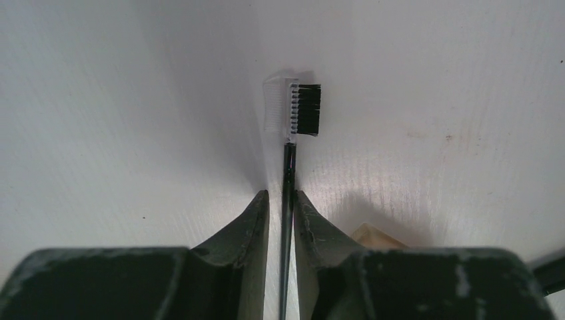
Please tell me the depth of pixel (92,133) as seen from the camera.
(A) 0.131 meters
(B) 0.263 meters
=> A
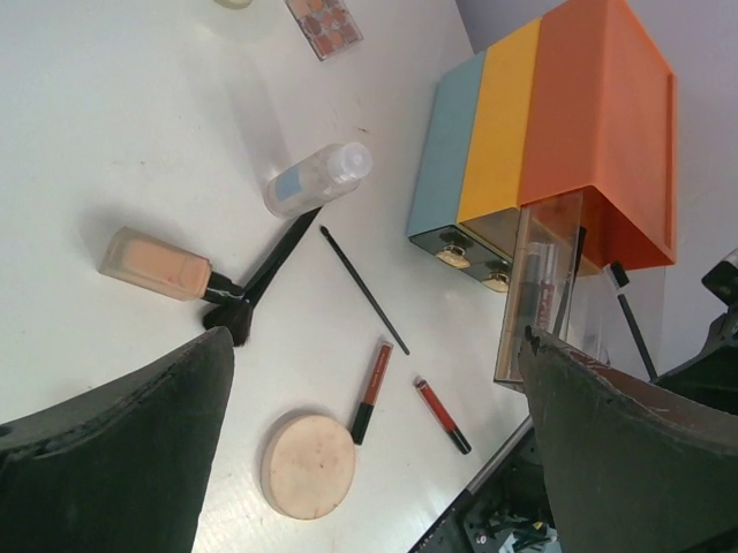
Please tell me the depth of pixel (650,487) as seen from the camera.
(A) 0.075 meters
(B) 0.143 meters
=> A
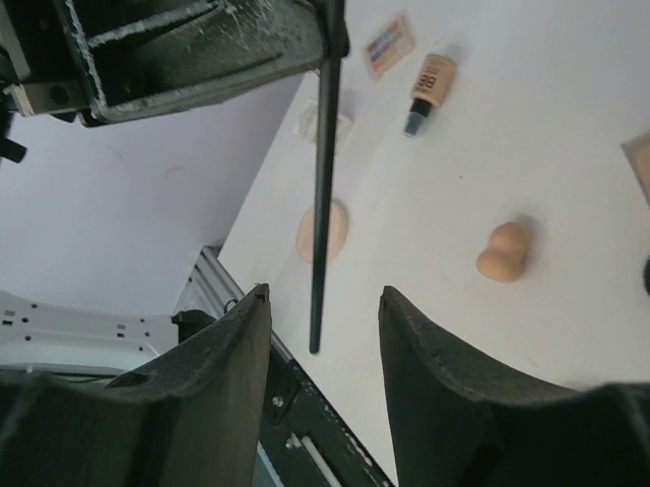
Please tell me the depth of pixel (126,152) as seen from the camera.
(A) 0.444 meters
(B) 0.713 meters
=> B
